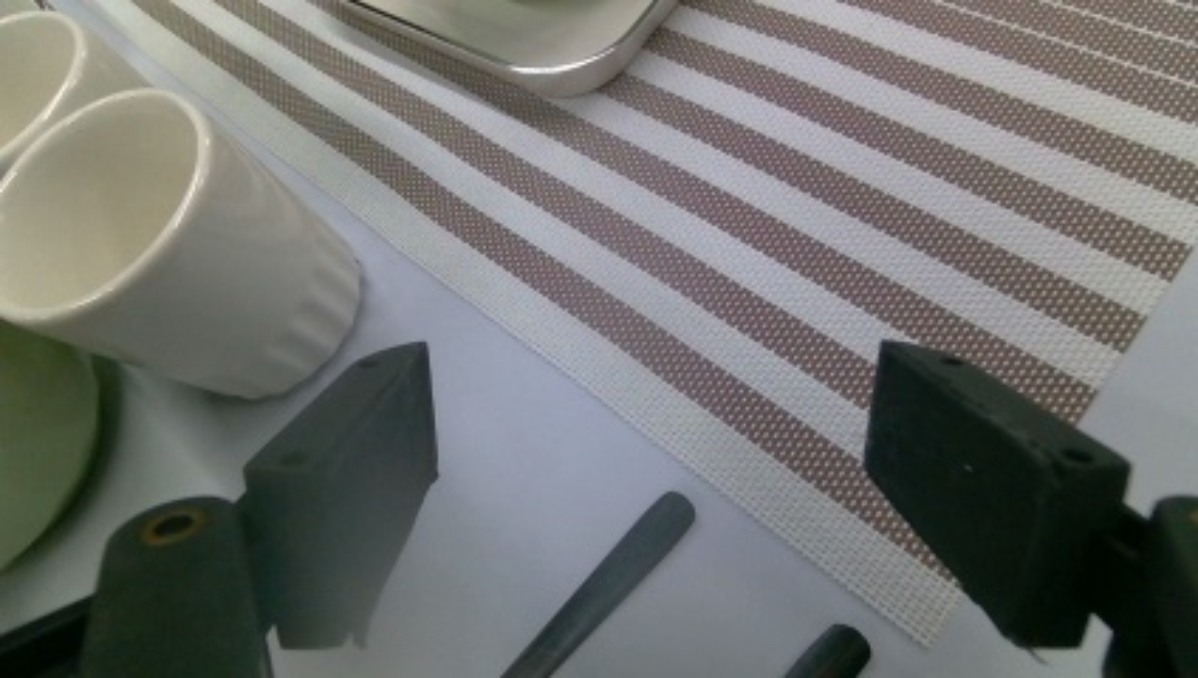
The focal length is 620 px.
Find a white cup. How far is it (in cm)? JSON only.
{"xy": [176, 269], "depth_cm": 13.1}
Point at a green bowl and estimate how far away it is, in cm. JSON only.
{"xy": [46, 374], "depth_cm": 16.8}
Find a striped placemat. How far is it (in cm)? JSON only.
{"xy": [860, 173], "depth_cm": 17.4}
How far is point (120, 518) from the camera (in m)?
0.18
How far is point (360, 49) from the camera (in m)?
0.24
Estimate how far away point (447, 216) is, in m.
0.20
